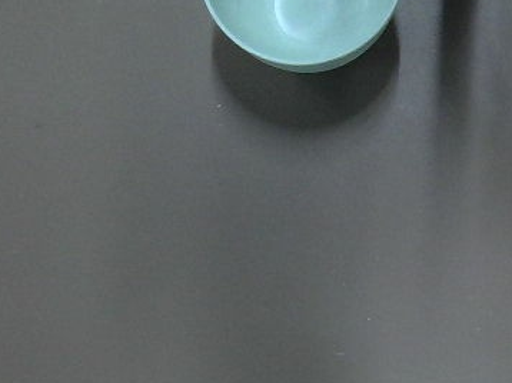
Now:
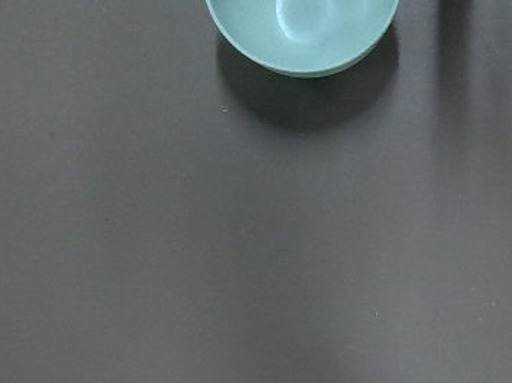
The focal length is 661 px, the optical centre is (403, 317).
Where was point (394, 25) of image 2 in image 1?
[394, 22]
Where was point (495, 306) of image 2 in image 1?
[493, 315]
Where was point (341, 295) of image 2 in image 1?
[331, 299]
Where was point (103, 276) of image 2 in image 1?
[85, 272]
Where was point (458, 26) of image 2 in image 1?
[461, 26]
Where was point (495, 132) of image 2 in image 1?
[497, 135]
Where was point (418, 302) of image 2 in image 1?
[412, 308]
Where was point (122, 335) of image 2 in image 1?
[101, 334]
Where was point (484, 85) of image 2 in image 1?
[486, 86]
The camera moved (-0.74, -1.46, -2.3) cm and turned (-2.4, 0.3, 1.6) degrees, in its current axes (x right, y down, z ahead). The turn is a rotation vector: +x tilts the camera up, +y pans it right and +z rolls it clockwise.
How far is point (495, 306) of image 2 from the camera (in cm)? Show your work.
Same point in image 1: (493, 315)
Lens distortion: small
Corrected for the turn = (493, 315) rotated by (2.4, -0.3, -1.6) degrees = (489, 285)
Parallax in y = 285 − 306 = -21 px
Pixels from centre = 285 − 317 = -32 px
Depth = (focal length × move down − pixels from centre × move ahead) / parallax = (661 × (-1.46) − (-32) × (-2.3)) / (-21) = (-965.06 − 73.6) / (-21) = -1038.66 / (-21) = 49.5 cm
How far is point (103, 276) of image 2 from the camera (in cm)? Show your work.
Same point in image 1: (85, 272)
Lens distortion: small
Corrected for the turn = (85, 272) rotated by (2.4, -0.3, -1.6) degrees = (78, 253)
Parallax in x = 78 − 103 = -25 px
Pixels from centre = 78 − 403 = -325 px
Depth = (focal length × move right − pixels from centre × move ahead) / parallax = (661 × (-0.74) − (-325) × (-2.3)) / (-25) = (-489.14 − 747.5) / (-25) = -1236.64 / (-25) = 49.5 cm
